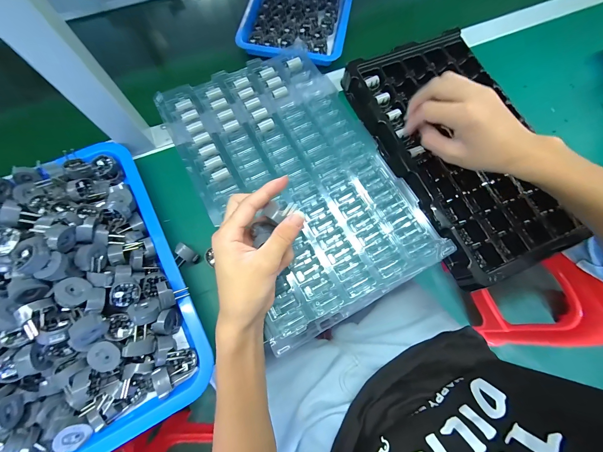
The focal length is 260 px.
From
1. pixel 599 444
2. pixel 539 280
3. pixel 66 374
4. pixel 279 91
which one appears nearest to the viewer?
pixel 599 444

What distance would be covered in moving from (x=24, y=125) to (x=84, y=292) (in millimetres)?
1260

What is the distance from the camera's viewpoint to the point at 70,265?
258mm

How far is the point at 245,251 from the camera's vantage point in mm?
232

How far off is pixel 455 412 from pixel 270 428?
20.6 centimetres

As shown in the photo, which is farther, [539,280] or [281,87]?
[539,280]

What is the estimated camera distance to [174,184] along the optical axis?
0.372 metres

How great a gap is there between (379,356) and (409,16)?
202.2cm

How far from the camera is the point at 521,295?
3.277 ft

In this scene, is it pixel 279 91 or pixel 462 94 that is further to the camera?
pixel 279 91

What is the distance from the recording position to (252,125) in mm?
352

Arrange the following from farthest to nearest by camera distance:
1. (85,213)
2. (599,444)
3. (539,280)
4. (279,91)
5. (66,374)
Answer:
1. (539,280)
2. (279,91)
3. (85,213)
4. (66,374)
5. (599,444)

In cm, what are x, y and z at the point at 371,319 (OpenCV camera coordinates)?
(12.7, 16.9, 46.5)

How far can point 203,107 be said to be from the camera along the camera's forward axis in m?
0.352

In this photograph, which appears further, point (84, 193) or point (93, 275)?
point (84, 193)

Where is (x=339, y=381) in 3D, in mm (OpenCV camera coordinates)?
(59, 241, 401)

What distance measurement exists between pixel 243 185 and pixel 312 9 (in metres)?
0.380

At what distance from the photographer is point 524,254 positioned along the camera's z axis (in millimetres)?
316

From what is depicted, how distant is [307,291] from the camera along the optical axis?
0.999 feet

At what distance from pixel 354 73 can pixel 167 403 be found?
48.1cm

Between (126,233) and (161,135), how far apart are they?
0.523ft

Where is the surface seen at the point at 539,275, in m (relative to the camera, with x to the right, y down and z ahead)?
(0.877, 0.184, 0.952)

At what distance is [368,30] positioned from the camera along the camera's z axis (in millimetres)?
1628
